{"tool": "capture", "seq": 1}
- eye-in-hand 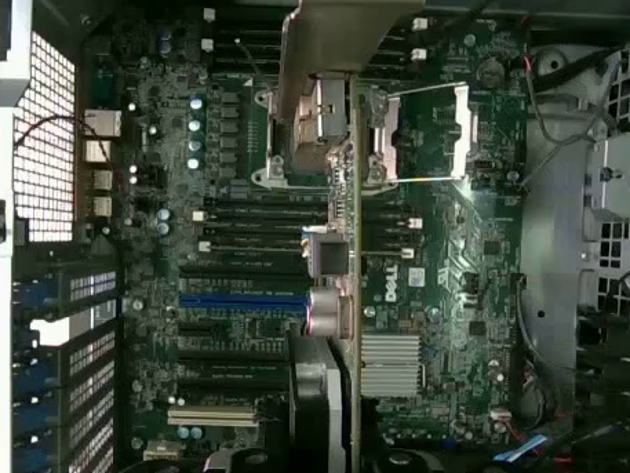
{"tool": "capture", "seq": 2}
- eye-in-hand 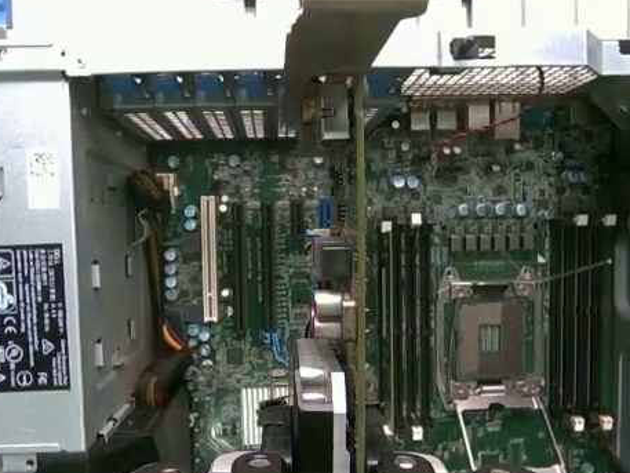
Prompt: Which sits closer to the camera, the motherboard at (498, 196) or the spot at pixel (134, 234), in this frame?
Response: The spot at pixel (134, 234) is the nearer one.

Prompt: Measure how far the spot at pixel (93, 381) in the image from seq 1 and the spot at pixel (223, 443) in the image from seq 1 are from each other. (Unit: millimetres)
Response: They're about 109 mm apart.

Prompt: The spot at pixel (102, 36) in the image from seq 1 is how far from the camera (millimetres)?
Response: Around 352 mm.

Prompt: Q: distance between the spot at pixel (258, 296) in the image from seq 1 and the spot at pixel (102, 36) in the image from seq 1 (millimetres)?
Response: It comes to 202 mm.

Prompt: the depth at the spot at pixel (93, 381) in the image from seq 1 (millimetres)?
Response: The spot at pixel (93, 381) in the image from seq 1 sits about 322 mm away.

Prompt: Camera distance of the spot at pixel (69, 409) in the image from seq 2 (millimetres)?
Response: Approximately 230 mm.

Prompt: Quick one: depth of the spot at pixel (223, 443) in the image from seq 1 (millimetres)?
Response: Roughly 380 mm.

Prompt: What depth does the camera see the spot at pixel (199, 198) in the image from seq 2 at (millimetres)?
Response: About 376 mm.

